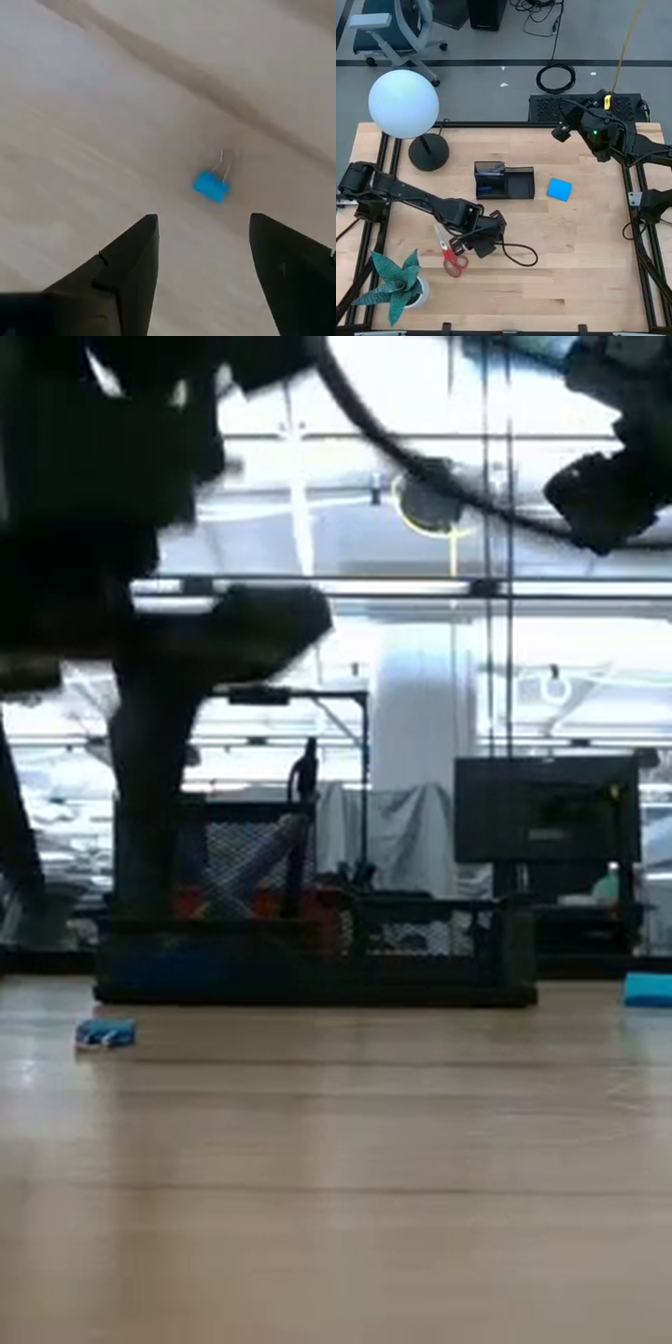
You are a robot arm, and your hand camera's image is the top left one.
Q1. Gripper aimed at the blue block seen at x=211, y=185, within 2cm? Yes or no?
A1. yes

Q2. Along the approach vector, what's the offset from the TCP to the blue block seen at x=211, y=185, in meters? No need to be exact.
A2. 0.03m

